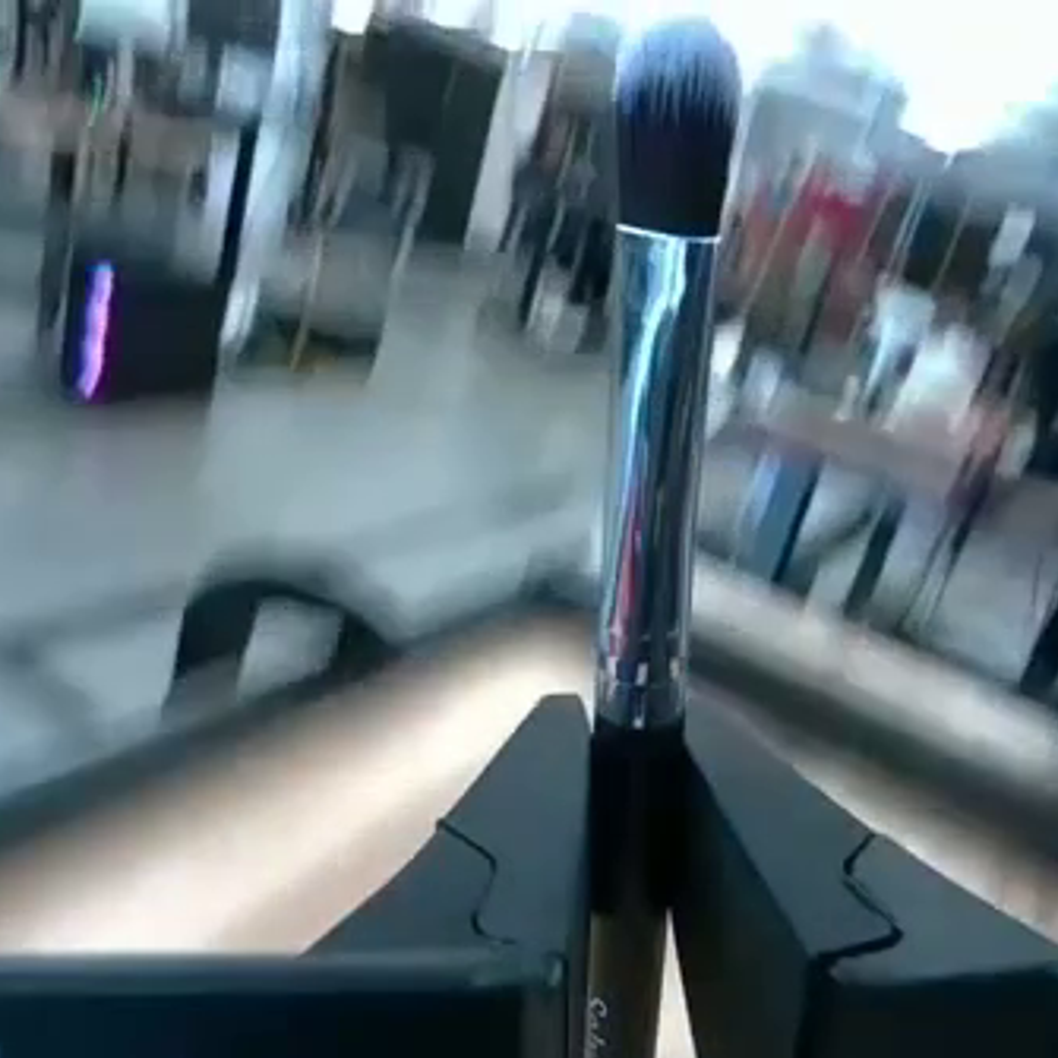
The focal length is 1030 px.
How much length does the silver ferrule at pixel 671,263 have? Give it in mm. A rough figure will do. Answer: About 40 mm.
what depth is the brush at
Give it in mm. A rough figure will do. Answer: About 72 mm.
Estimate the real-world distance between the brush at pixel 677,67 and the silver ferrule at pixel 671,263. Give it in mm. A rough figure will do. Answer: About 13 mm.
